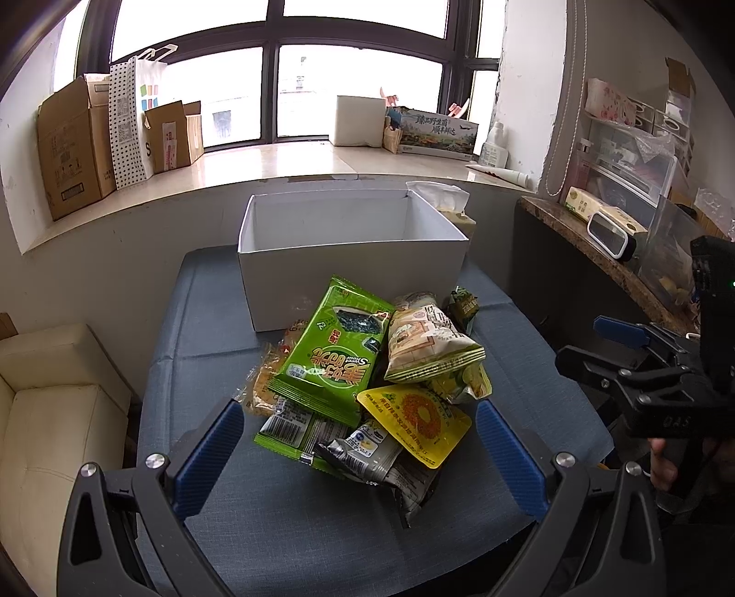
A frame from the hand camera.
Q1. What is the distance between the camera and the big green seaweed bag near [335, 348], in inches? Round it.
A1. 10 inches

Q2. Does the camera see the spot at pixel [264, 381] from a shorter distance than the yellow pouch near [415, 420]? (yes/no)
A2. no

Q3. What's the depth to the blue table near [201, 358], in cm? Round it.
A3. 31 centimeters

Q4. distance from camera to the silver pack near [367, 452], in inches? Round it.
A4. 8 inches

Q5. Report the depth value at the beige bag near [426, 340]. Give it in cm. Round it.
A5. 22 centimeters

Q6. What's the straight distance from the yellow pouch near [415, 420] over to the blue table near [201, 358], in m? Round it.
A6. 0.27 meters

